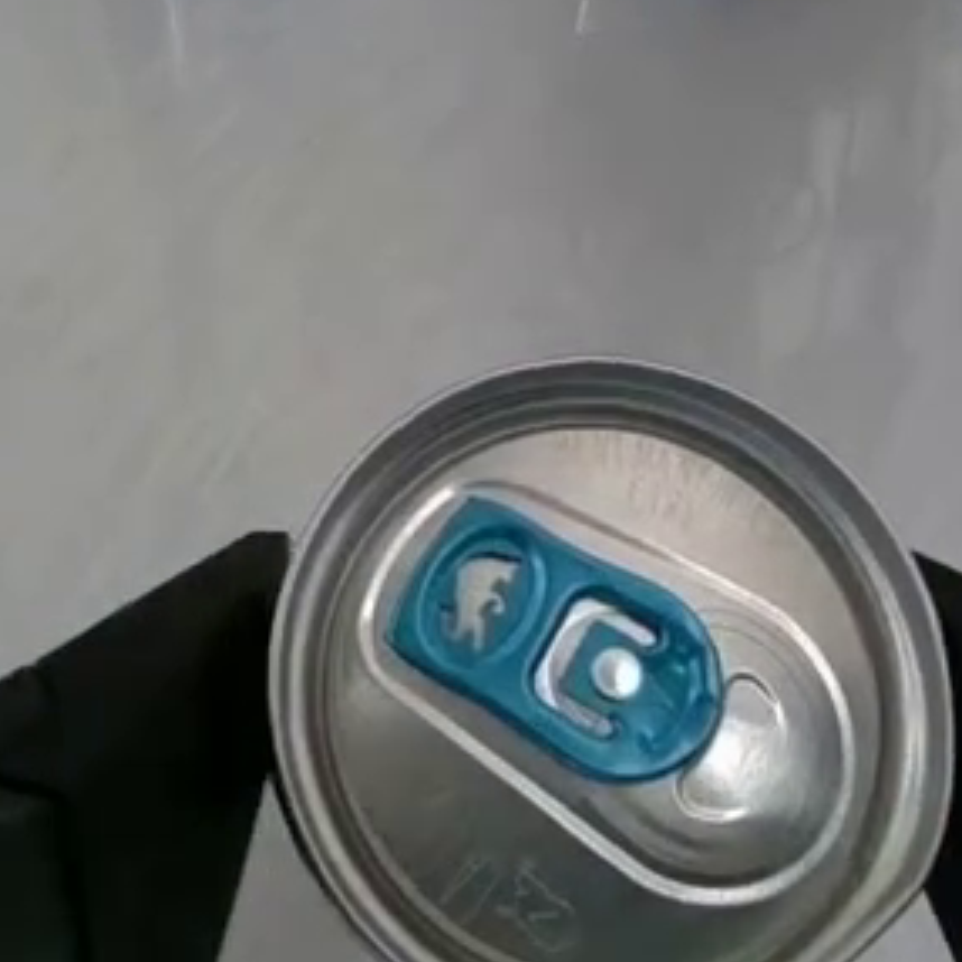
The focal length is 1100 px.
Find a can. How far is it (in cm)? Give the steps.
Location: (607, 664)
Edge pixels: (270, 677), (946, 677)
Apparent size = 946 - 270 = 676 px
Actual size ≈ 5.0 cm
Distance = focal length · actual size / apparent size = 1100 · 5.0 / 676 = 8.1 cm
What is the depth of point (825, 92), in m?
0.372
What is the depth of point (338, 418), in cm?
28.4
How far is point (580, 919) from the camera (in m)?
0.075
